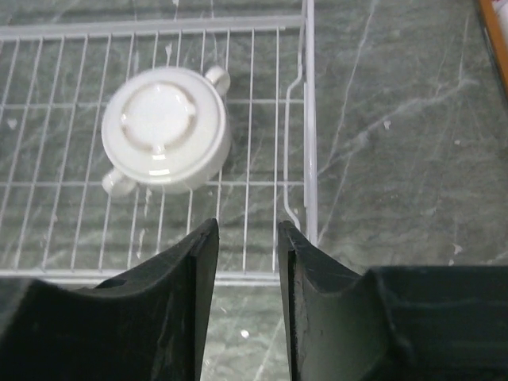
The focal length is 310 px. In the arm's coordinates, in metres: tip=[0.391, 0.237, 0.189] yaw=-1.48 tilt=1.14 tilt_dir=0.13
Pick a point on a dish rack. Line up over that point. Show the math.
Dish rack: at (66, 234)
Spot straight below the gripper: (271, 248)
Offset right in the picture ≈ -0.222 m
Offset up in the picture ≈ 0.013 m
Picture right, in the arm's axes = (cos(yaw), sin(yaw)) = (cos(-1.48), sin(-1.48)) = (0.091, -0.996)
Picture up, in the arm's axes = (-sin(yaw), cos(yaw)) = (0.996, 0.091)
Move = offset right × picture right + offset up × picture up = -0.222 × (0.091, -0.996) + 0.013 × (0.996, 0.091) = (-0.007, 0.222) m
Goal = tip + move = (0.391, 0.237) + (-0.007, 0.222) = (0.384, 0.459) m
Length of the move = √((-0.007)² + 0.222²) = 0.222 m
Already lined up (within 0.02 m)? 0.222 ≥ 0.02, so no
